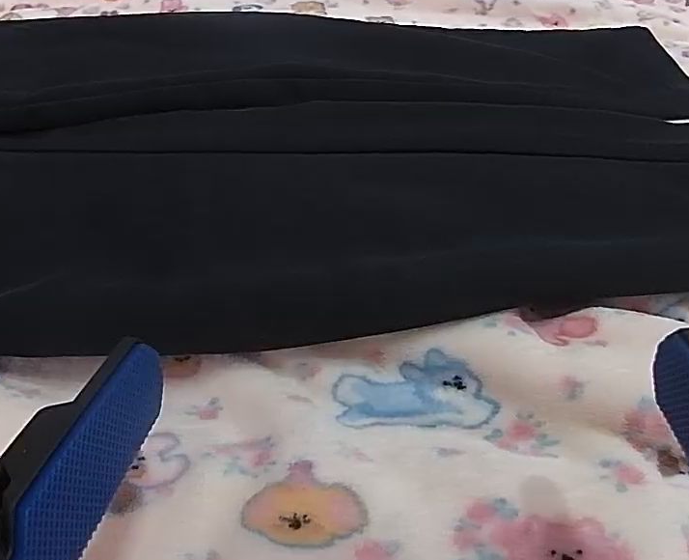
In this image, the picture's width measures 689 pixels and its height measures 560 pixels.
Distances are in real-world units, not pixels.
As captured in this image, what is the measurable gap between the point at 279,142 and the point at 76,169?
101 millimetres

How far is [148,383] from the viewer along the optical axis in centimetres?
11.4

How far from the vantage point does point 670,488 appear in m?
0.13

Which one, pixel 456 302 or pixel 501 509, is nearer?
pixel 501 509

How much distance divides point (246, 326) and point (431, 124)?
0.521 feet

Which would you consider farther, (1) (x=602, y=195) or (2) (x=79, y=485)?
(1) (x=602, y=195)

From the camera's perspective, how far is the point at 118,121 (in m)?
0.30

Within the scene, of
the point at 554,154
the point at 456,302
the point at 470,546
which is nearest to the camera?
the point at 470,546

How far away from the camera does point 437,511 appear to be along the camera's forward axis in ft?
0.45

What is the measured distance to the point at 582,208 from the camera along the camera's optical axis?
0.808 feet

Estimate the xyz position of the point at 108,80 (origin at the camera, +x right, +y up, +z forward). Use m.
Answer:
(-0.142, 0.111, 0.318)

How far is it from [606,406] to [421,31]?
1.004ft

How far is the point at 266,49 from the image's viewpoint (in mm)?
349

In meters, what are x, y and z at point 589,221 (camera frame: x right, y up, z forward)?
(0.104, 0.023, 0.238)

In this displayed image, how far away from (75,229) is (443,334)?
0.498ft

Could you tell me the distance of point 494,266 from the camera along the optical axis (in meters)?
0.20

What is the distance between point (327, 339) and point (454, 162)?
0.12 metres

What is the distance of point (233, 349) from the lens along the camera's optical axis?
193mm

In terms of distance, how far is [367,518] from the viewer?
0.448 ft

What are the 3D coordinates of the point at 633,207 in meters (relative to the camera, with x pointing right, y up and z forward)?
(0.131, 0.030, 0.247)

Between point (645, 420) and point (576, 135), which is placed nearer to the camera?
point (645, 420)

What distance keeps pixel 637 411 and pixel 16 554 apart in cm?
15.5

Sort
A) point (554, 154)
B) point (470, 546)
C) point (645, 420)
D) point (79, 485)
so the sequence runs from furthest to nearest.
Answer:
point (554, 154), point (645, 420), point (470, 546), point (79, 485)
